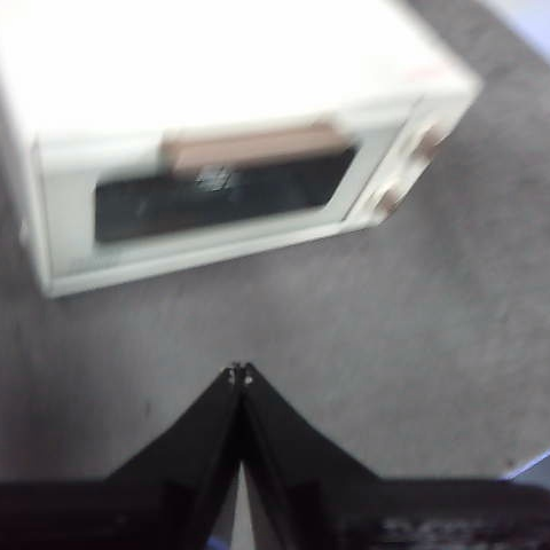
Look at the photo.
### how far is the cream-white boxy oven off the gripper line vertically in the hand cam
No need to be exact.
40 millimetres up

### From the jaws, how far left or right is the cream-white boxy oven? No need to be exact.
43 millimetres to the left

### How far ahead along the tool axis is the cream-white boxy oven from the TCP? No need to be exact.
roughly 224 millimetres

